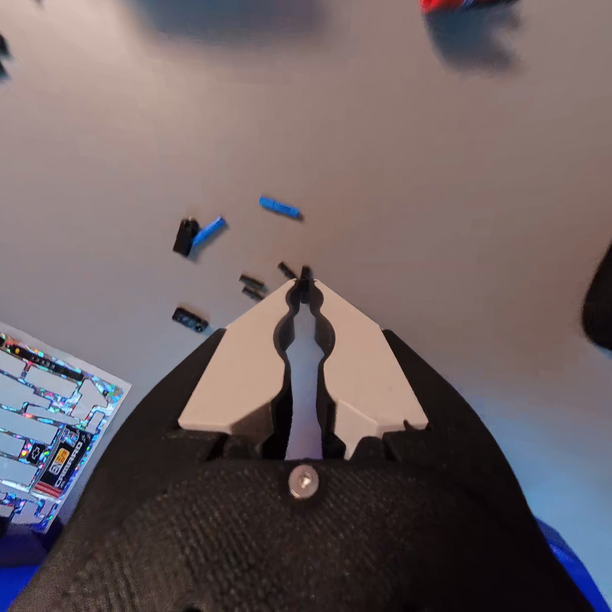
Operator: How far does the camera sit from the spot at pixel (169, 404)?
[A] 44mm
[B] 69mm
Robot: B
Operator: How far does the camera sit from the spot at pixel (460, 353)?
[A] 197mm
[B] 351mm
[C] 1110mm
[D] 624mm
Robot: A
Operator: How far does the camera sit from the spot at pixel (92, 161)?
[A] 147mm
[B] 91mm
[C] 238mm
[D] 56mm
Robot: A
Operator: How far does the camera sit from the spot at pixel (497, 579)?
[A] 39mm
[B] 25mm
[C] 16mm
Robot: A
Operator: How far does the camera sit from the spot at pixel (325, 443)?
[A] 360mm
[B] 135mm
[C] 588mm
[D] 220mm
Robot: D
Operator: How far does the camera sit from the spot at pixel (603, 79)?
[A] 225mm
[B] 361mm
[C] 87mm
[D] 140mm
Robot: D
